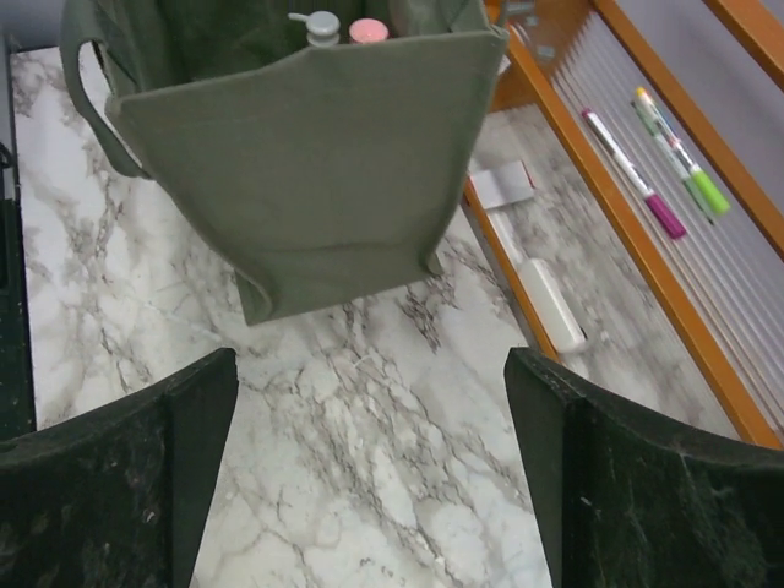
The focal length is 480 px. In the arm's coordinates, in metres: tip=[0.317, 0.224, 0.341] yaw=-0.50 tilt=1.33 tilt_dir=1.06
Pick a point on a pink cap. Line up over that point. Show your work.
Pink cap: pixel (365, 30)
Going straight down, the gripper lands at: (356, 470)
Error right in the image ≈ -0.003 m
Error up in the image ≈ 0.315 m
Image right, in the arm's axes = (cos(yaw), sin(yaw)) = (cos(-0.50), sin(-0.50)) = (0.878, -0.479)
Image up, in the arm's axes = (-sin(yaw), cos(yaw)) = (0.479, 0.878)
Move = error right · image right + error up · image up = -0.003 · (0.878, -0.479) + 0.315 · (0.479, 0.878) = (0.148, 0.278) m
Goal = tip + move = (0.317, 0.224) + (0.148, 0.278) = (0.465, 0.502) m
Distance to move = √(0.148² + 0.278²) = 0.315 m
Lined up already (within 0.02 m)? 0.315 ≥ 0.02, so no
